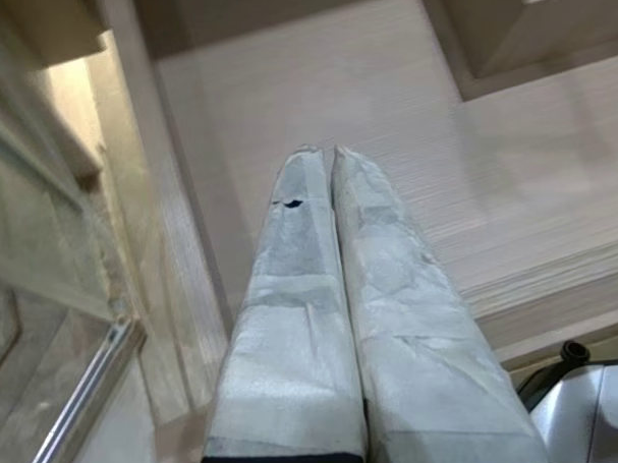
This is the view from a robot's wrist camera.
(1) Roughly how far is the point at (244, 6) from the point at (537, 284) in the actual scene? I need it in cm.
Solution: About 26.1 cm.
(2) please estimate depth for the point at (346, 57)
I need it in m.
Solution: About 0.447 m.
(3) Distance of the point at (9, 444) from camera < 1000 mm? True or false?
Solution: True.
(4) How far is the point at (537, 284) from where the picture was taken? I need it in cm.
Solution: About 41.0 cm.
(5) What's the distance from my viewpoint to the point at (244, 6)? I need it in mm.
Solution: About 447 mm.
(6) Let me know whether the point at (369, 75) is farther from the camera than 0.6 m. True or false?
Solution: False.
